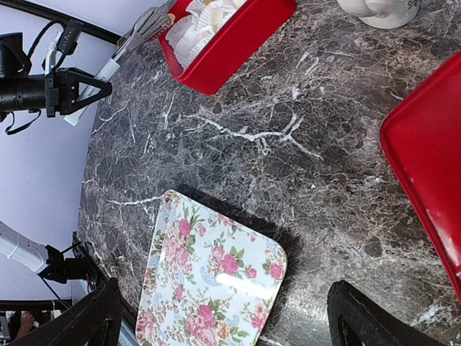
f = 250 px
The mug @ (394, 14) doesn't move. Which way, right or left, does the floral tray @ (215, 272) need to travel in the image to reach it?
Right.
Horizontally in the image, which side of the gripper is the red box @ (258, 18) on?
Right.
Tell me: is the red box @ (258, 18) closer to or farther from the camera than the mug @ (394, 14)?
Farther.
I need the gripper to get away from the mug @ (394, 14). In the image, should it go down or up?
Down.
